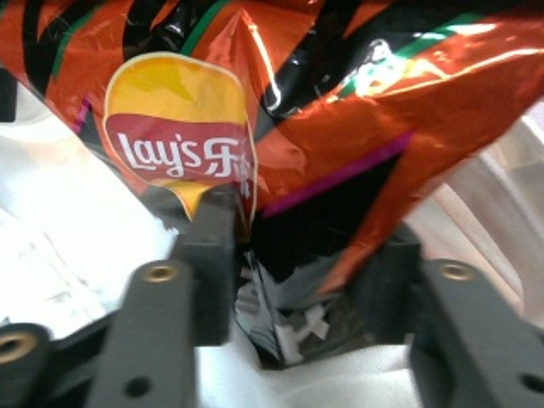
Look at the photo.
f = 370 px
- Find out if the surface at column 225, row 147 is farther than 8 in from the camera
Return a boolean.
- false
- Could you estimate how far the surface at column 160, row 28 is from the camera?
- roughly 2.9 in
- What depth does the camera see the surface at column 165, row 284 at?
- roughly 2.6 in
- distance from camera to the surface at column 189, row 243?
- roughly 2.9 in
- Check which of the surface at column 92, row 264 and the surface at column 114, row 67 is farther from the camera.
- the surface at column 92, row 264
- Is the surface at column 92, row 254 more distant from the camera than 3.5 in? Return a boolean.
- true
